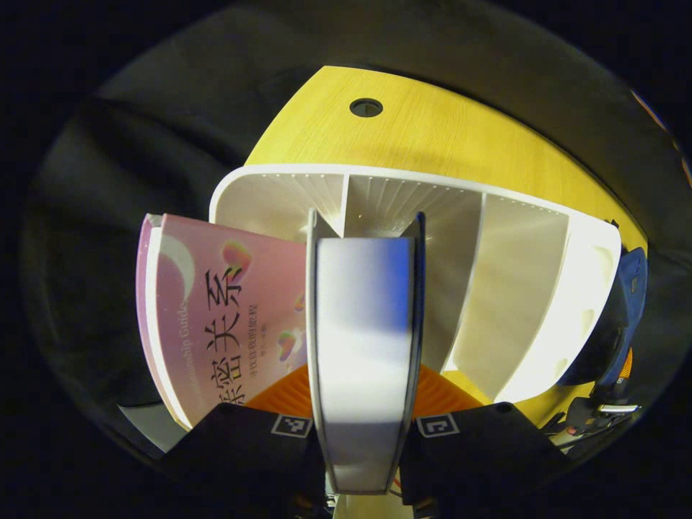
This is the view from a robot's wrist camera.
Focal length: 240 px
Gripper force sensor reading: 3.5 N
How much distance lies between the surface at (281, 346) and the thick white-paged book at (363, 346), point to point (centimeters)? A rough figure will do. Answer in JSON. -> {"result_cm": 12}
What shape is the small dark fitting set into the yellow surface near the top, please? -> Round
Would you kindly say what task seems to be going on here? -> Putting books into an organizer
Does the thick white-paged book at (363, 346) or the yellow wooden worktop at (436, 137) sit farther from the camera? Answer in JSON. -> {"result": "yellow wooden worktop"}
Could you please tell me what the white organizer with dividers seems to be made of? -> Plastic, it seems
From the camera's point of view, is the pink paperback book at (219, 310) more than 7 centimeters away? Answer in JSON. -> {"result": true}
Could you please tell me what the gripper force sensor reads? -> The gripper force sensor reads 3.5 N.
